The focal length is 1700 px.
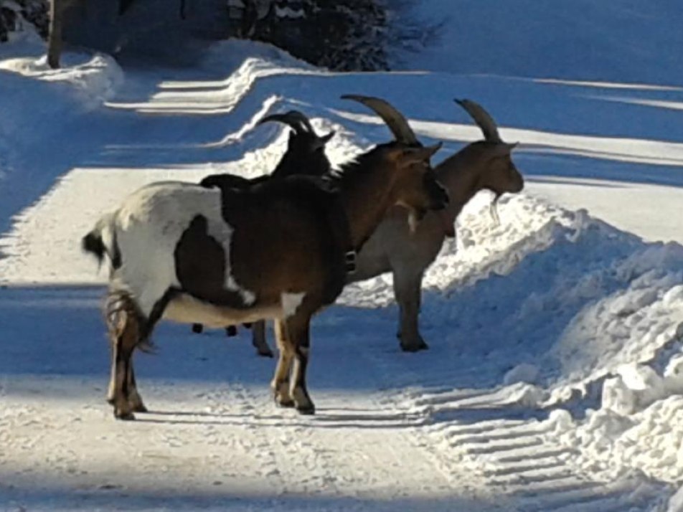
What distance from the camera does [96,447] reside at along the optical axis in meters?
8.95

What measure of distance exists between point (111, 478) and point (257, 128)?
21931 millimetres

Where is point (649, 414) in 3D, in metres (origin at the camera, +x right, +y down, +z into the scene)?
(1.57, 0.81, 8.66)

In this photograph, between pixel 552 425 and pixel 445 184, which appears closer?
pixel 552 425

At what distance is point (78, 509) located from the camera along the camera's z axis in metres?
7.74

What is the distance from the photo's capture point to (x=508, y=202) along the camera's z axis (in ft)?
52.7

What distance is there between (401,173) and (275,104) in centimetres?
2308

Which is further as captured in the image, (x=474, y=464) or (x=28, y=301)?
(x=28, y=301)

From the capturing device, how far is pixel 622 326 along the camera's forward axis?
34.9 feet

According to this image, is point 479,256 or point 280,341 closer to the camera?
point 280,341

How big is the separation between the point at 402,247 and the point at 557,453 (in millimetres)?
3772

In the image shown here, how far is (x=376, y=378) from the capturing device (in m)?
10.9

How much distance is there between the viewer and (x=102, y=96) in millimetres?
43812

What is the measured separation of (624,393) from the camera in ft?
29.9

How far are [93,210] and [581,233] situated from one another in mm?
7831

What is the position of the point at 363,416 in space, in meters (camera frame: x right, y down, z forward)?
(0.13, 0.93, 9.84)

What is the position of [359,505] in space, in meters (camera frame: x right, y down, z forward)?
(0.08, 1.16, 7.91)

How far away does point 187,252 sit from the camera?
9406mm

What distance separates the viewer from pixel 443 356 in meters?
11.7

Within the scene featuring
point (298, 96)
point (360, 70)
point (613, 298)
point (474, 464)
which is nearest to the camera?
point (474, 464)

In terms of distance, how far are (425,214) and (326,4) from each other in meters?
53.0

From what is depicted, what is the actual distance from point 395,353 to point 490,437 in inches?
105

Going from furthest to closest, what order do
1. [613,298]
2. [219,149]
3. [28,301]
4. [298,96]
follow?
[298,96], [219,149], [28,301], [613,298]
